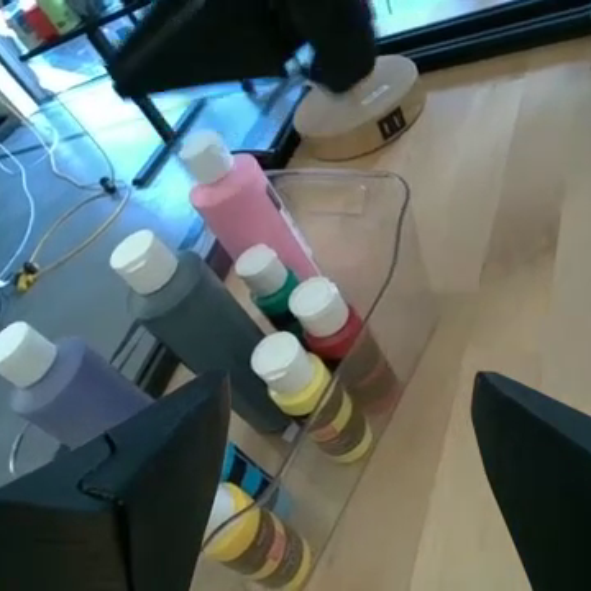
(1) Which horizontal direction in the frame leads the small red paint bottle @ [345, 347] to the pink bottle @ [235, 199]?
[A] right
[B] left
Solution: B
(2) If the fingers spread to 2 inches, is the small red paint bottle @ [345, 347] narrow enough for them?
[A] No
[B] Yes
Solution: B
(3) To head to the pink bottle @ [235, 199], should the small red paint bottle @ [345, 347] move down or up in the image?
[A] up
[B] down
Solution: A
